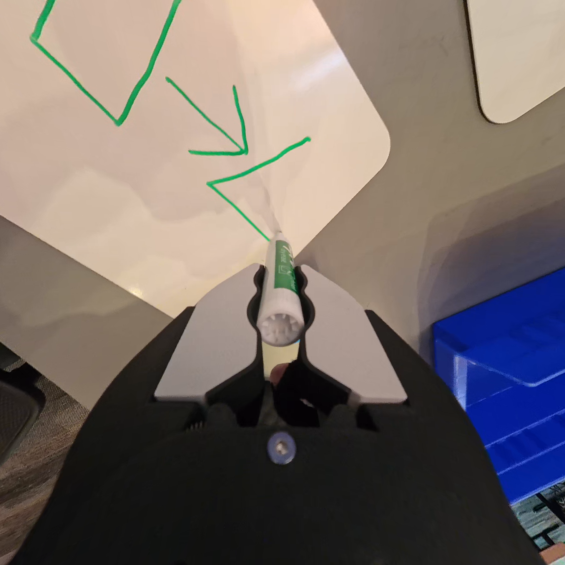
<question>Is distance camera to the spot at pixel 384,187 smaller than 10 inches? Return a boolean.</question>
<answer>true</answer>
<question>Is distance camera to the spot at pixel 167,363 smaller than 1.4 inches? Return a boolean.</question>
<answer>false</answer>
<question>Is distance camera to the spot at pixel 116,26 smaller than 4 inches? Return a boolean.</question>
<answer>false</answer>
